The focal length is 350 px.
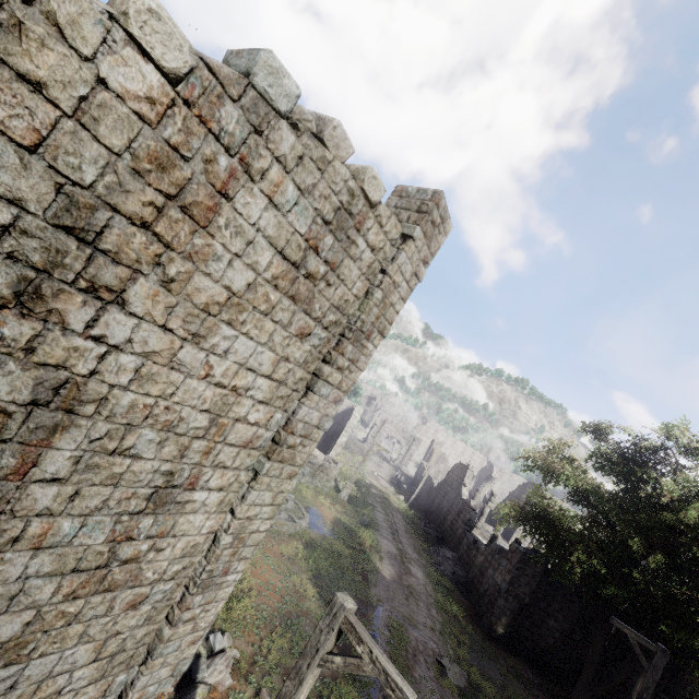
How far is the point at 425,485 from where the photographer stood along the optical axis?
4238 cm

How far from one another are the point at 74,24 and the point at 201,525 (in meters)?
7.32

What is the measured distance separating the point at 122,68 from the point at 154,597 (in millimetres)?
8187

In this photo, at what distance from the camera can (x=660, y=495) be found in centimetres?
1498

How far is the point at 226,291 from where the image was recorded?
5.23 meters

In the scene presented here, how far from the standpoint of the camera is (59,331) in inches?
154

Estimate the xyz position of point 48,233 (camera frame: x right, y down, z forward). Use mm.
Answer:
(-3008, -1163, 3494)

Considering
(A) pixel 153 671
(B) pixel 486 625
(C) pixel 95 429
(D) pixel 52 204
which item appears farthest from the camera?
(B) pixel 486 625

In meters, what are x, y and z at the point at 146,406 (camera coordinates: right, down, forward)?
(-2.92, 0.83, 5.03)

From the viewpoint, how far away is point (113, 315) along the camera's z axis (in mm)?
4238

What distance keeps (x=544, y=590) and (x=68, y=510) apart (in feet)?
75.1

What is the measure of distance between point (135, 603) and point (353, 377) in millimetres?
5895

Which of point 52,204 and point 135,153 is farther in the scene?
point 135,153

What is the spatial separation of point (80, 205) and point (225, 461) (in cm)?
474

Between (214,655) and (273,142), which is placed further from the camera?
(214,655)

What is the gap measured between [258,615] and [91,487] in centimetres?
859

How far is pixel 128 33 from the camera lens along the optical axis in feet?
10.9

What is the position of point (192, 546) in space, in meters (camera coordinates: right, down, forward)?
(-3.06, 3.85, 6.83)

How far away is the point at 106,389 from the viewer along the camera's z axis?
4.52 meters

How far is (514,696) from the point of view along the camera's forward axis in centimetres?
1399

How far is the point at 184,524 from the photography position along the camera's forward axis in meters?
6.45

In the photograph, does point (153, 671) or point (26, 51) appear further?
point (153, 671)

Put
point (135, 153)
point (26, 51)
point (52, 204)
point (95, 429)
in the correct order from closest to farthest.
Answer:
point (26, 51) → point (52, 204) → point (135, 153) → point (95, 429)
